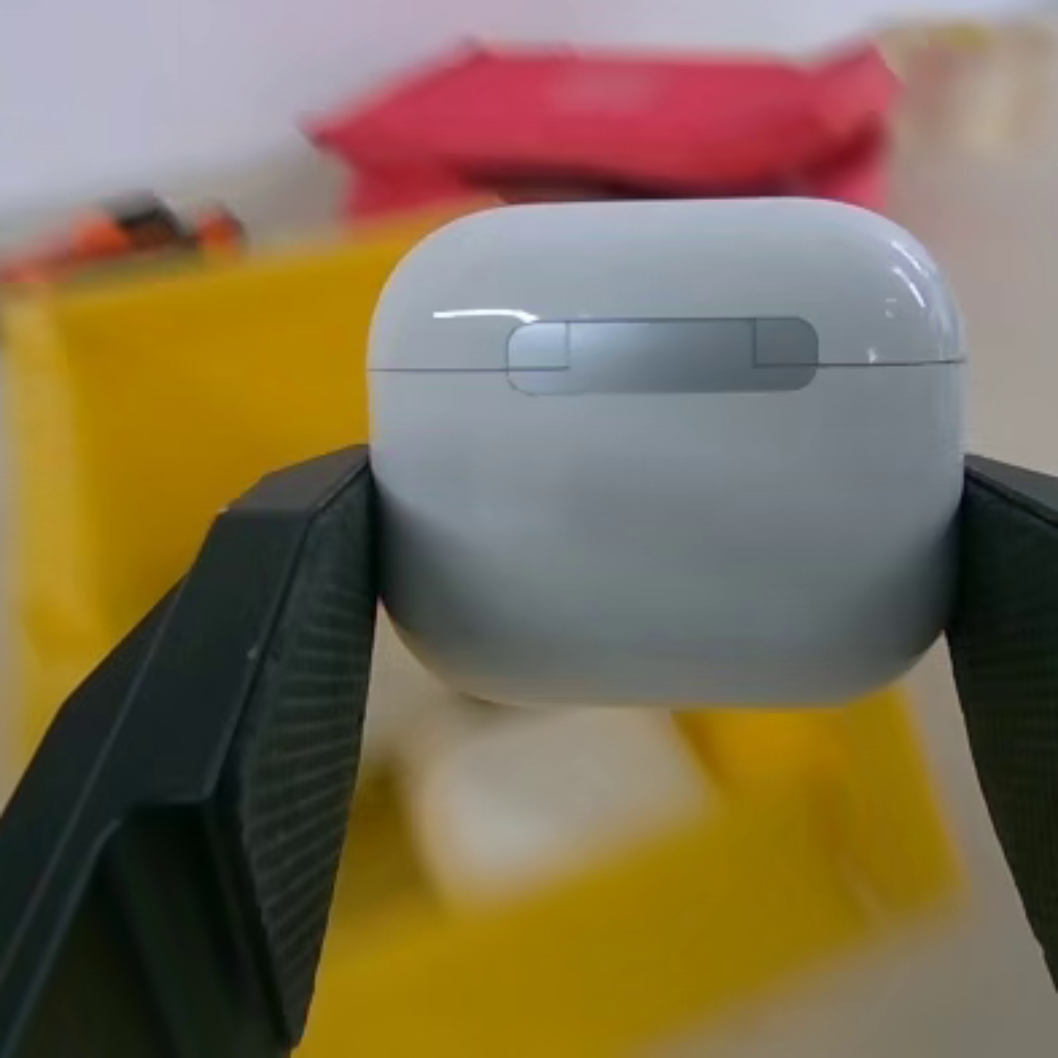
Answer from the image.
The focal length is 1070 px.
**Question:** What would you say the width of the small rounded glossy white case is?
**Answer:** 2.0 in

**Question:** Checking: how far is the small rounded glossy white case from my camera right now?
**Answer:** 3.5 in

